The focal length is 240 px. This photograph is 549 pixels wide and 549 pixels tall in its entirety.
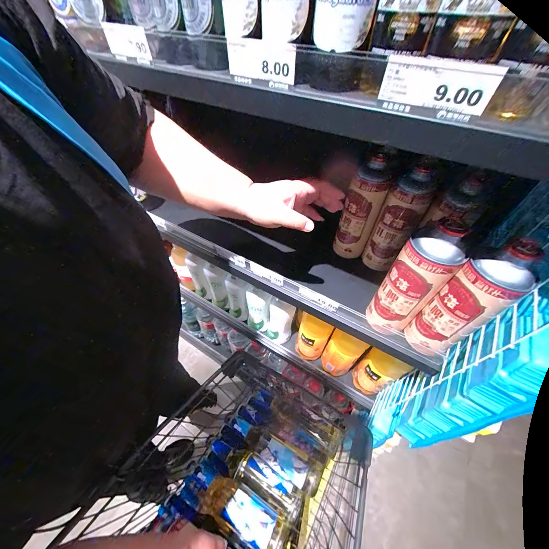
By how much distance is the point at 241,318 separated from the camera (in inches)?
34.58

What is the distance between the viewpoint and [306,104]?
0.26 metres

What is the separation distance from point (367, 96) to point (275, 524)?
0.78m

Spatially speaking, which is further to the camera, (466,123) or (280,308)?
(280,308)

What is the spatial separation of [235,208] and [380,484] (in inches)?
50.32

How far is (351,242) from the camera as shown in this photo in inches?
22.86

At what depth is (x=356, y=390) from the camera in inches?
28.91

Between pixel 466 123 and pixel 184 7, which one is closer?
pixel 466 123

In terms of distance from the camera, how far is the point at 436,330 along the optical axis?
405mm

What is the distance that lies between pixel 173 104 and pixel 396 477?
4.861 ft

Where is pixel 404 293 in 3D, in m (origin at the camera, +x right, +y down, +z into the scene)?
(0.214, 0.032, 0.388)

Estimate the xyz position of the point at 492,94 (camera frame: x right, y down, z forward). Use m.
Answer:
(0.179, -0.148, 0.194)

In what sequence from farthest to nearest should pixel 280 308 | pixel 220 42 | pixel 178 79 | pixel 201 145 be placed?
pixel 280 308
pixel 201 145
pixel 178 79
pixel 220 42

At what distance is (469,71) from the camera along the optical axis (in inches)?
7.61

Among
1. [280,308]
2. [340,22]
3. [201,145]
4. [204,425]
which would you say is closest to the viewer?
[340,22]

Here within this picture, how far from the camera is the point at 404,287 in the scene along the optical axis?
38.1cm

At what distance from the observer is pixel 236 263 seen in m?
0.60

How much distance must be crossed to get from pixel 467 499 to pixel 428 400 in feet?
3.18

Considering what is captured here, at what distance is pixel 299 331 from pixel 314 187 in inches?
18.42

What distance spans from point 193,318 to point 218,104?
974 millimetres

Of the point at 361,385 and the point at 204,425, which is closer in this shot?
the point at 361,385

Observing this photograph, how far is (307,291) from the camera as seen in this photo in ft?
1.71

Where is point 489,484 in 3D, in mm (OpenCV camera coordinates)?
(864, 846, 952)
